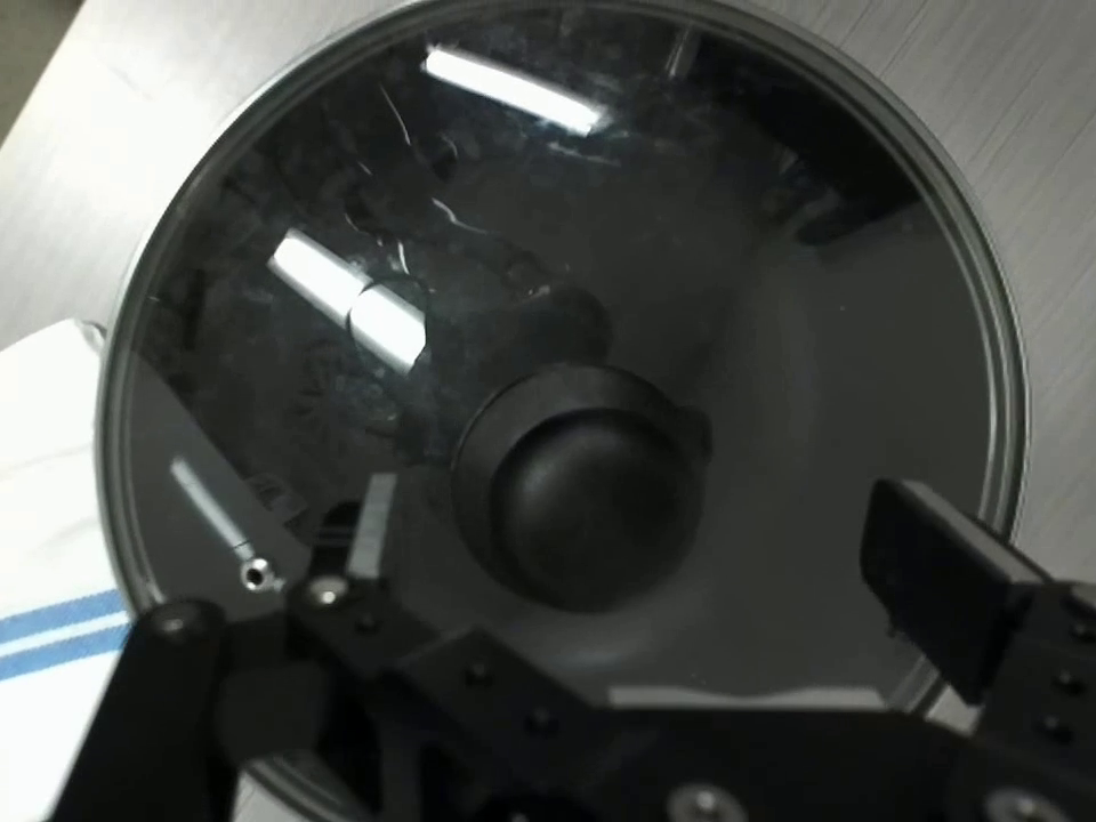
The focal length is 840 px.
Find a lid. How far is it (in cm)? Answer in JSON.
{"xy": [416, 378], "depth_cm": 21.6}
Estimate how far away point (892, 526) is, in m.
0.152
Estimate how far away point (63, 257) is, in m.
0.319
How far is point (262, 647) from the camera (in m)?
0.111
